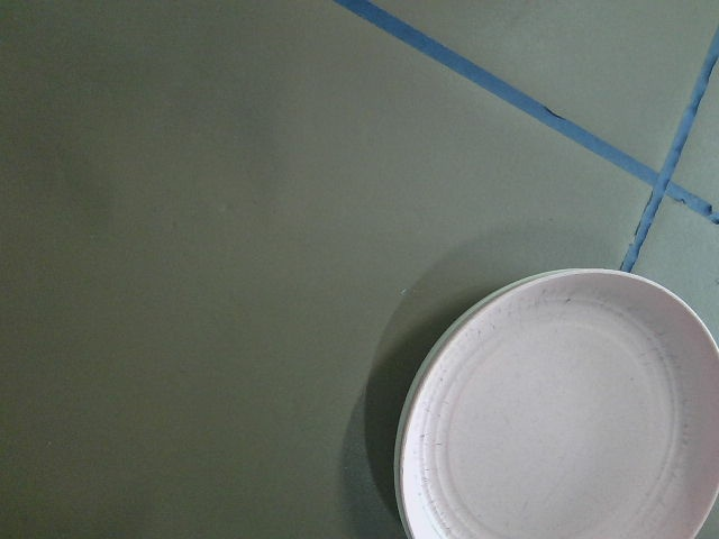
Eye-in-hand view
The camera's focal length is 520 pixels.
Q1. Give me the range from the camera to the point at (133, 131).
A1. About 27.6 centimeters.

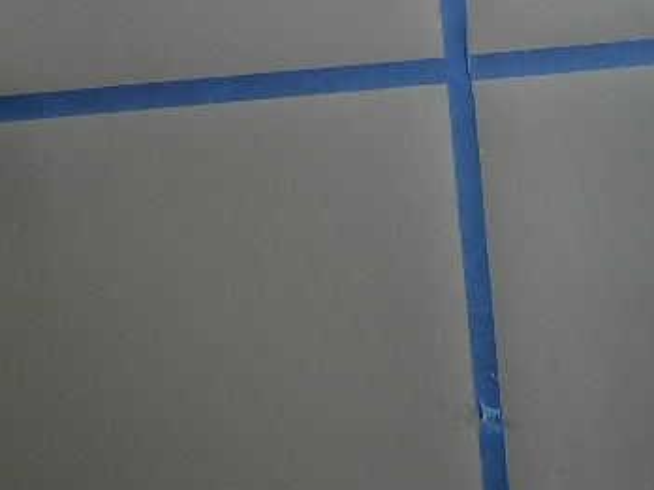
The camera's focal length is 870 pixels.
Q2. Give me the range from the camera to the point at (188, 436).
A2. About 34.5 centimeters.

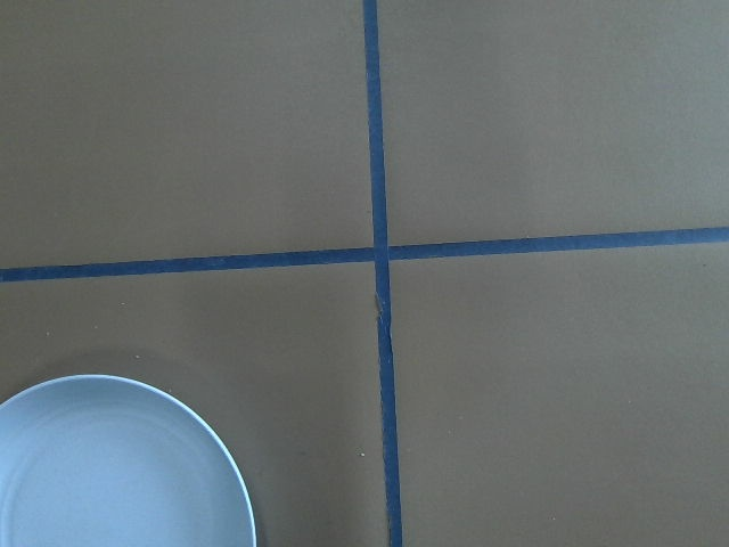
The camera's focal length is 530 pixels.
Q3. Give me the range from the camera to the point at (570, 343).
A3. About 37.0 centimeters.

